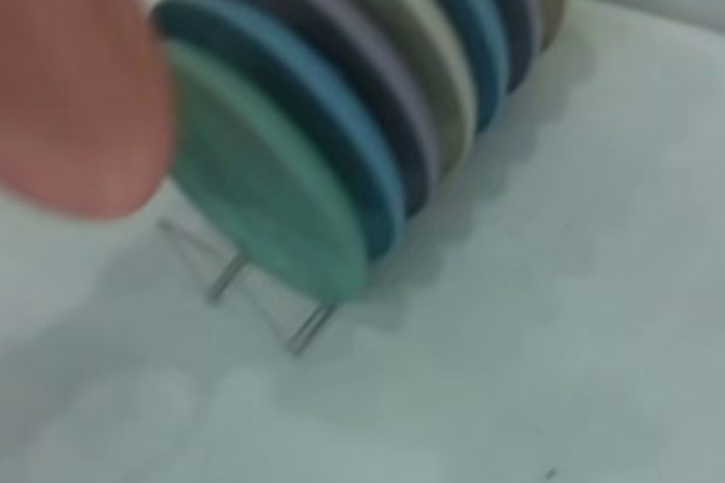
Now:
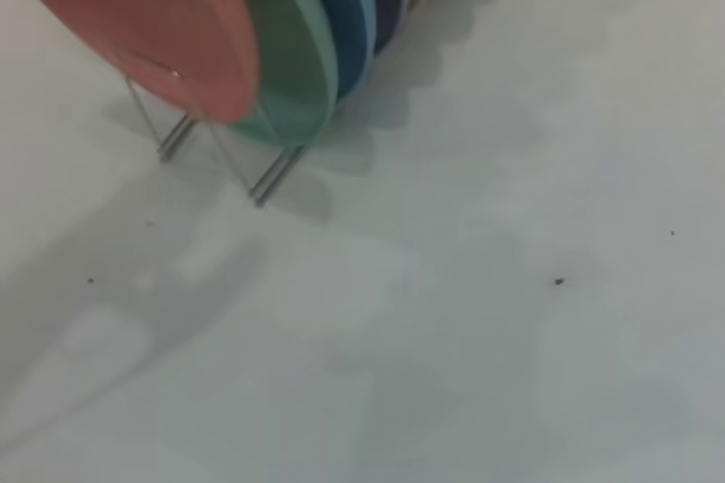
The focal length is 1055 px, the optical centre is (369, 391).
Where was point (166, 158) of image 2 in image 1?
[212, 299]
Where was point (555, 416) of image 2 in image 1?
out of view
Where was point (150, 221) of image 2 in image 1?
[190, 358]
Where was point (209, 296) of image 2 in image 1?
[235, 442]
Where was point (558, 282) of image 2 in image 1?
[549, 475]
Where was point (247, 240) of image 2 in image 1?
[275, 389]
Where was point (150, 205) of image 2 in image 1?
[192, 342]
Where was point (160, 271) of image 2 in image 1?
[194, 411]
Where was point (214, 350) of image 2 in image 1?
out of view
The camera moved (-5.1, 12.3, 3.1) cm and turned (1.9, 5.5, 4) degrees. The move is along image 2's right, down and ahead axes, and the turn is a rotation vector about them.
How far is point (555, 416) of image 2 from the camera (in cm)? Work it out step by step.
In image 1: out of view, so can't triangulate
Depth: about 54.6 cm
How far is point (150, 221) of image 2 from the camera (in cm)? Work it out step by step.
In image 1: (190, 358)
Lens distortion: small
Without the rotation = (190, 358) rotated by (-1.9, -5.5, -4) degrees = (83, 409)
Shift in y = 409 - 221 = 188 px
Pixels from centre = 409 - 391 = 18 px
Depth = (focal length * move down - pixels from centre * move ahead) / shift = (1055 * 12.3 - 18 * 3.1) / 188 = (12976.5 - 55.8) / 188 = 12920.7 / 188 = 68.7 cm
